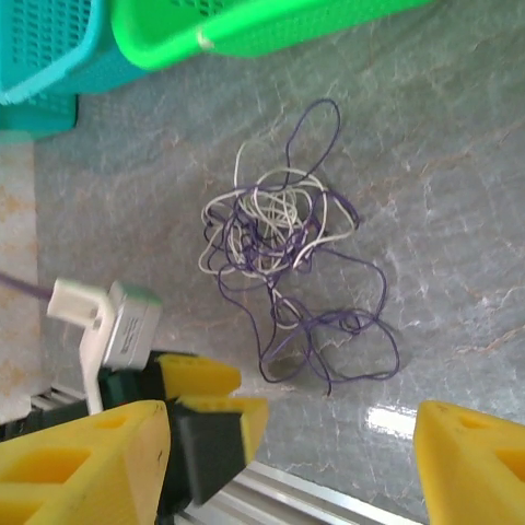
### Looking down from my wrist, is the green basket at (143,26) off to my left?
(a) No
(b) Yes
(b) Yes

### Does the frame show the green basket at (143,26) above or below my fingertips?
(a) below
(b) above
(b) above

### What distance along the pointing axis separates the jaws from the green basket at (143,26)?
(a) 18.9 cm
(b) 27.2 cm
(b) 27.2 cm

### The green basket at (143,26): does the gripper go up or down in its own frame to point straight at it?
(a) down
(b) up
(b) up

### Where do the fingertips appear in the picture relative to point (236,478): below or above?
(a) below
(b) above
(b) above

